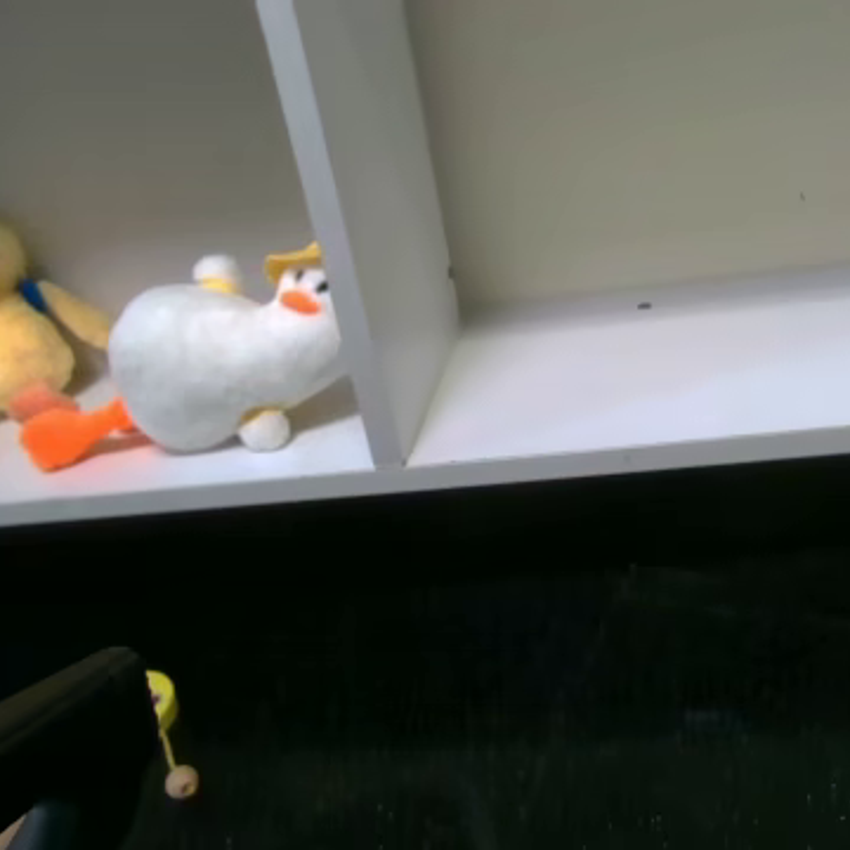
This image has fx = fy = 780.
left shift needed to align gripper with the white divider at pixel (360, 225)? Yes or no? Yes.
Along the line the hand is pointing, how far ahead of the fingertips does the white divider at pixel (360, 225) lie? 220 mm.
